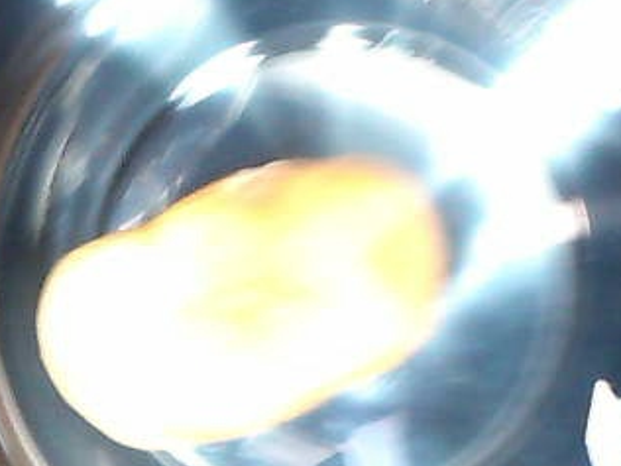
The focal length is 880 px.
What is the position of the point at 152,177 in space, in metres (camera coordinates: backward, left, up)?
(-0.234, 0.042, 0.015)

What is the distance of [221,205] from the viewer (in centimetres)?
19.0

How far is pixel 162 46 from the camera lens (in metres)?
0.226

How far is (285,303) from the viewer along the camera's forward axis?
186mm

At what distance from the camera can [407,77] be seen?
234 mm

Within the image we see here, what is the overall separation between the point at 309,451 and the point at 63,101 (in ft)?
0.353

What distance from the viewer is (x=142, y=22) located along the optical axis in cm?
22.1

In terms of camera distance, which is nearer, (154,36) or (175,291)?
(175,291)

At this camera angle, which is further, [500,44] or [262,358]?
[500,44]

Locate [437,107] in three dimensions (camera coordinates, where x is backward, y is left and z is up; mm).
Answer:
(-233, -33, 33)

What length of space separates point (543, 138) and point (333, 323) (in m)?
0.081

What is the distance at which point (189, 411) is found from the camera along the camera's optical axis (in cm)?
18.5

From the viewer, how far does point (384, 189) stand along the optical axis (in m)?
0.196

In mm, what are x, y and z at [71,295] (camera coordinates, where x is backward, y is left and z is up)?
(-191, 51, -14)

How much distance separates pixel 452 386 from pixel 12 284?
113mm

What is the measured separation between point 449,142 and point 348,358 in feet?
0.236

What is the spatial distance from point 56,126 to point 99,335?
6.3 centimetres

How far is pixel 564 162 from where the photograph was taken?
0.228m

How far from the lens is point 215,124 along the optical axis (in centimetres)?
23.7

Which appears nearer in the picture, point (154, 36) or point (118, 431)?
point (118, 431)

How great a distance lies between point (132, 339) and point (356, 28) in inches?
4.06
